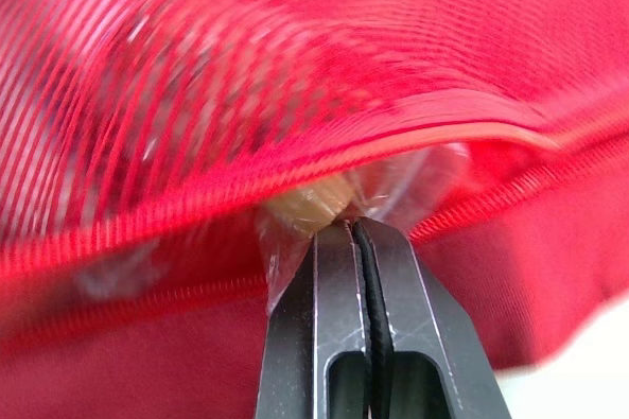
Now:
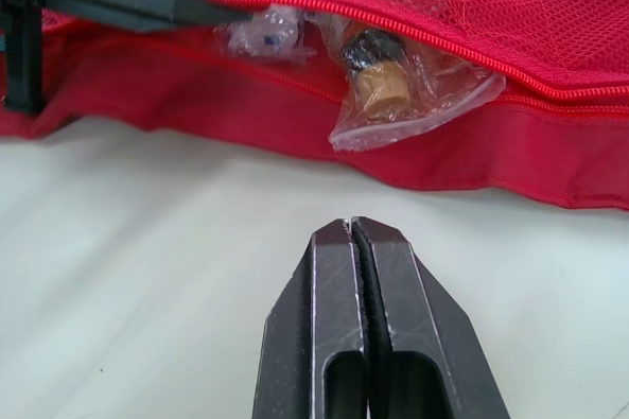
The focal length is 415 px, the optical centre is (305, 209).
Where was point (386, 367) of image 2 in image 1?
on the gripper
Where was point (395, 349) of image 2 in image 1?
on the gripper
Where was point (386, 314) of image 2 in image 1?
on the gripper
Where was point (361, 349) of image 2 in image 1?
on the gripper
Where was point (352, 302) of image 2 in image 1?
on the gripper
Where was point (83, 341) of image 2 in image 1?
out of view
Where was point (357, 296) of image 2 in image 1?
on the gripper
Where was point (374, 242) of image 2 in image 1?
on the gripper
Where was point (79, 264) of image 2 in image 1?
out of view
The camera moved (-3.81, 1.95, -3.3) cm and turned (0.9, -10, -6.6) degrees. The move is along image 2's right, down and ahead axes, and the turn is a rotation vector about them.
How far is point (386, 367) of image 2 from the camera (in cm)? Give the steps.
In image 1: it moves with the camera, so can't triangulate
Depth ≈ 6.0 cm
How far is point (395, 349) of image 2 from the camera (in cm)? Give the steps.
In image 1: it moves with the camera, so can't triangulate
Depth ≈ 5.8 cm
